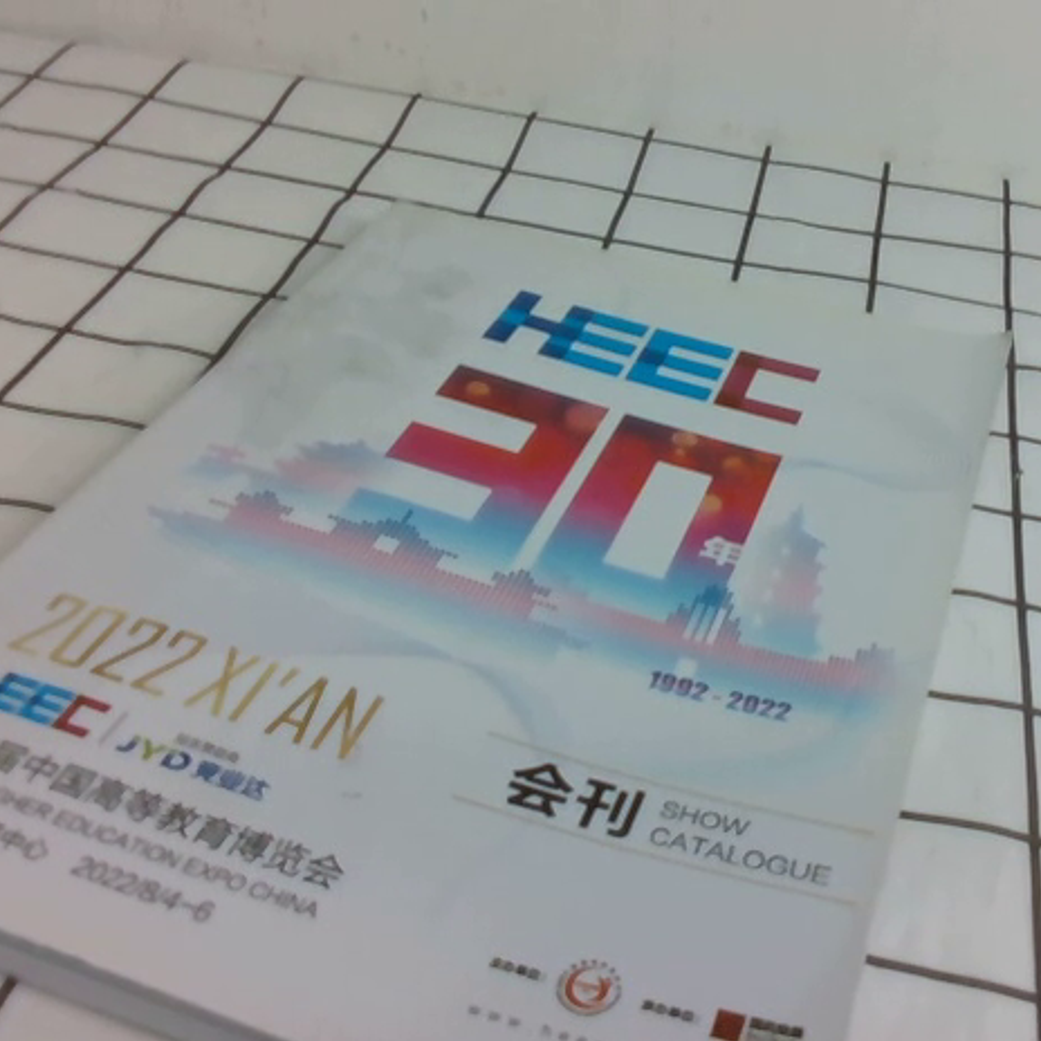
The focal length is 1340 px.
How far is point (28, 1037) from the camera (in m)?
0.251
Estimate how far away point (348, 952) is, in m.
0.258
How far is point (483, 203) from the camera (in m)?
0.515
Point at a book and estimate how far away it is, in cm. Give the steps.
Location: (499, 606)
Edges: (2, 561), (906, 762)
Apparent size = sqrt((906 - 2)^2 + (762 - 561)^2) = 926 px
True size: about 21.9 cm
Depth = focal length * true size / apparent size = 1340 * 21.9 / 926 = 31.7 cm
